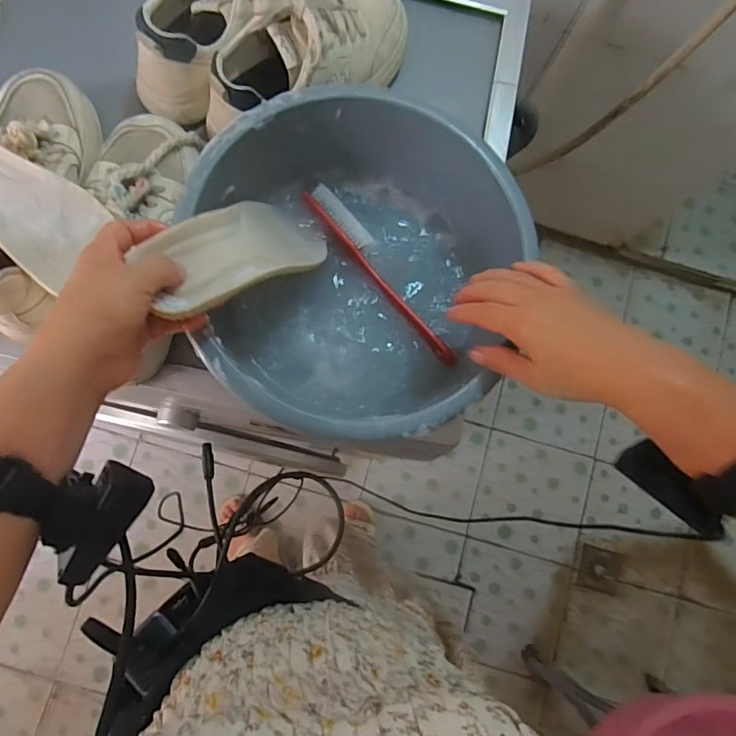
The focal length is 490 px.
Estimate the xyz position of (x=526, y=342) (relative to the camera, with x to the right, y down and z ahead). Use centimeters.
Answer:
(11.0, -1.7, 35.6)

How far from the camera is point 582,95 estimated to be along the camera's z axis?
1155 millimetres

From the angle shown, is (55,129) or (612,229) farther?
(612,229)

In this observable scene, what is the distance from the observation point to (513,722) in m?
0.244

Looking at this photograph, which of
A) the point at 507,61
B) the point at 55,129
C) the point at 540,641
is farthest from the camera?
the point at 540,641

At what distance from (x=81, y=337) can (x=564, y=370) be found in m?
0.306

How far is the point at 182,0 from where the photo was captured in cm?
48.5

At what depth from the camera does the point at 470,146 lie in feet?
1.459

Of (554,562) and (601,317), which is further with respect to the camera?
(554,562)

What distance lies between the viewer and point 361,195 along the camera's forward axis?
1.649 feet

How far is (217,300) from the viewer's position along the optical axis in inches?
13.69

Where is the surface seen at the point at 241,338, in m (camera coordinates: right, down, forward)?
(-0.123, -0.028, 0.466)

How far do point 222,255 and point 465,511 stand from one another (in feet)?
3.780

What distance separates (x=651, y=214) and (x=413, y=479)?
0.960m

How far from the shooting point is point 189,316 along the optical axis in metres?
0.332

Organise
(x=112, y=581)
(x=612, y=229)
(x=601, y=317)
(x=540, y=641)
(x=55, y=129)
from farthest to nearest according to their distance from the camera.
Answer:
1. (x=612, y=229)
2. (x=540, y=641)
3. (x=112, y=581)
4. (x=55, y=129)
5. (x=601, y=317)

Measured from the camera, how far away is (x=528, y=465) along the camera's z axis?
1.394m

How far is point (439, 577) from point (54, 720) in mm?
1000

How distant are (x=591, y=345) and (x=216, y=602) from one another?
35.7 cm

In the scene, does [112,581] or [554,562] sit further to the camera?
[554,562]

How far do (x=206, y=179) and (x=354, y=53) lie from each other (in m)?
0.228

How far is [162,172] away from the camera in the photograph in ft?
1.520

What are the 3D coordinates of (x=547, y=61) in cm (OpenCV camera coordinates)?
(34.4, -59.3, 101.1)
